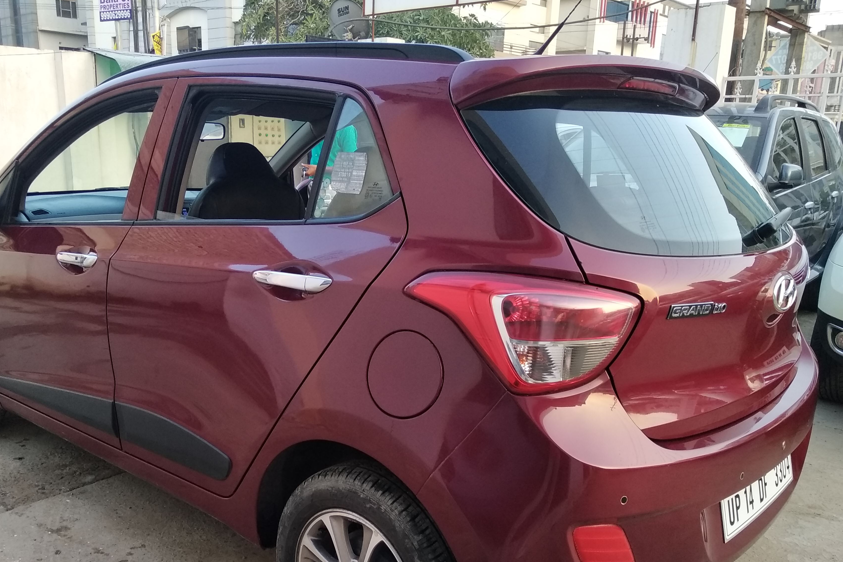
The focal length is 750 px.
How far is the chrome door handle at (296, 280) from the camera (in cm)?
167.7
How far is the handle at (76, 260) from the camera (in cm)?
237.3
